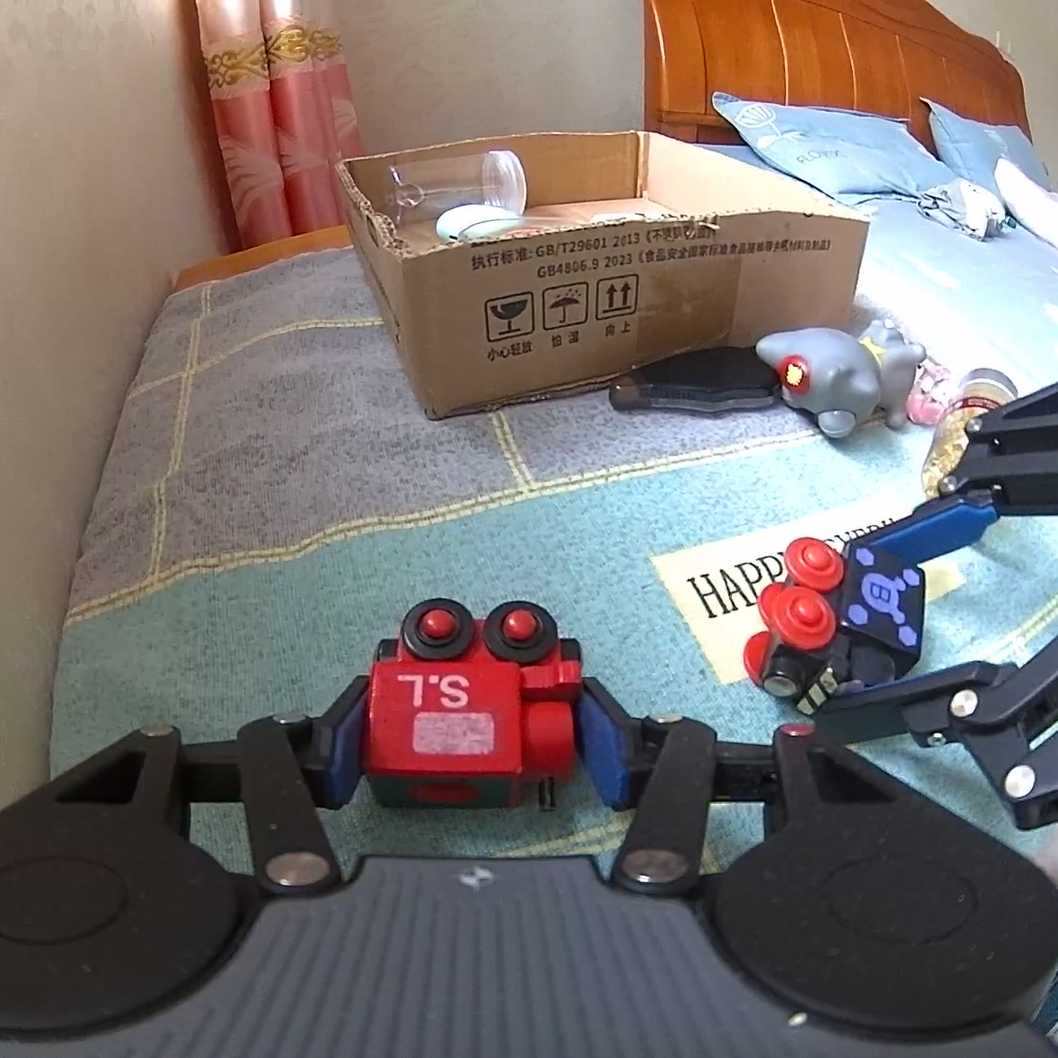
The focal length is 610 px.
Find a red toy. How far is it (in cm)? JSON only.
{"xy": [471, 703], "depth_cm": 13.7}
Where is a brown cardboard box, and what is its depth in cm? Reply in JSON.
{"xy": [574, 303], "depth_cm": 23.1}
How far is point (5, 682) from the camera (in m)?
0.155
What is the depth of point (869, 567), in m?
0.154
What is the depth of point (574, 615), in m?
0.188
